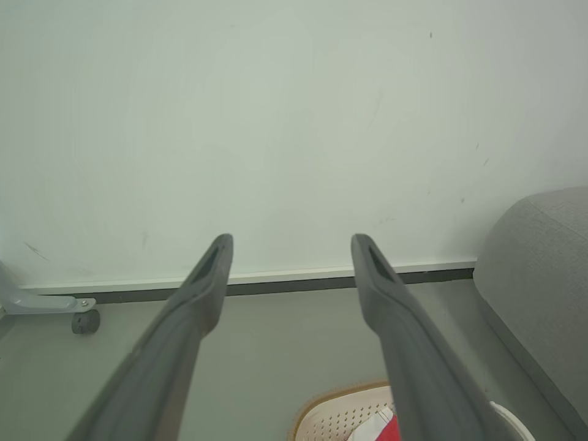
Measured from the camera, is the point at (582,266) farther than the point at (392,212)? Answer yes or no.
no
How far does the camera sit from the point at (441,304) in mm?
approximately 757 mm
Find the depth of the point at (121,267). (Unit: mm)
approximately 712 mm
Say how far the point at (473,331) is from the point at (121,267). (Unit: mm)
approximately 864 mm
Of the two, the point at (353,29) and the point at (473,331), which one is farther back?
the point at (473,331)
